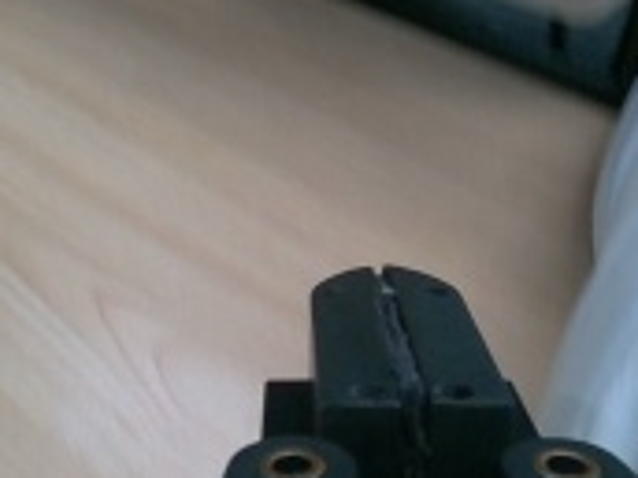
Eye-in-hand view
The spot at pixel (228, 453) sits 20.6 cm from the camera.
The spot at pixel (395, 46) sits 33.4 cm from the camera.
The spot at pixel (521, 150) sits 28.8 cm from the camera.
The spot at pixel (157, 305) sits 24.1 cm from the camera.
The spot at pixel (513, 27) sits 32.4 cm from the camera.
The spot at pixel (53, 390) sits 22.1 cm from the camera.
